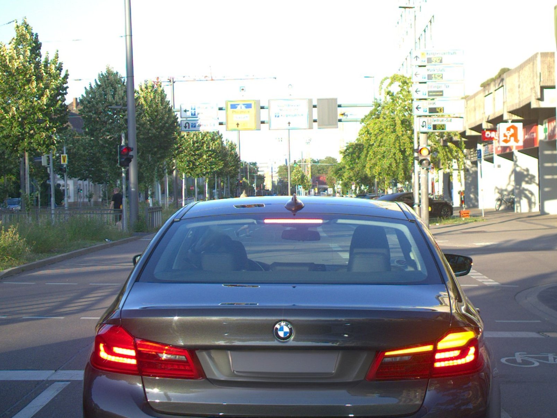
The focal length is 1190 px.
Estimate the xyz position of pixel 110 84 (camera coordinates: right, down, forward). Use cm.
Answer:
(-735, -539, 5207)

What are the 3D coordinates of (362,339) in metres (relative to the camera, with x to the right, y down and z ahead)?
(0.32, 0.49, 4.52)

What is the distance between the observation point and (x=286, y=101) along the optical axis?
246 feet

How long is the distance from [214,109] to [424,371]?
71090mm

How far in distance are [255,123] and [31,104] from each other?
41.3 meters

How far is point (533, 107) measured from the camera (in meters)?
55.2

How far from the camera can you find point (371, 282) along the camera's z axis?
515 centimetres

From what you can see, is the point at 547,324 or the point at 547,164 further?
the point at 547,164

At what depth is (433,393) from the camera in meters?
4.55

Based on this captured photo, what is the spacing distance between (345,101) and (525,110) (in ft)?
69.3

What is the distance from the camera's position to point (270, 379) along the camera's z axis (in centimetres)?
454

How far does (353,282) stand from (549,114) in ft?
170

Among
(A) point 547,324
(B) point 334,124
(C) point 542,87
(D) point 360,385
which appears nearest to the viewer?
(D) point 360,385

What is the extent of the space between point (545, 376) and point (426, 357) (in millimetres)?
5713

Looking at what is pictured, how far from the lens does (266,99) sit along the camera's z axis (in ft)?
245

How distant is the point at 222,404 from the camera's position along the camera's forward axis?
454 centimetres

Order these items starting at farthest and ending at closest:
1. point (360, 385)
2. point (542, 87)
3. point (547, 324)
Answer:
1. point (542, 87)
2. point (547, 324)
3. point (360, 385)

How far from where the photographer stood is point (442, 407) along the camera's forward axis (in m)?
4.54

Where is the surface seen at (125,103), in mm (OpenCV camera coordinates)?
(-6572, -4488, 51289)

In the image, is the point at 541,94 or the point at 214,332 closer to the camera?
the point at 214,332

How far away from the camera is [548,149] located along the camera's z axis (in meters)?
62.3

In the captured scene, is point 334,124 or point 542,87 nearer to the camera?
point 542,87

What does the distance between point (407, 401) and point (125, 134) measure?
156ft
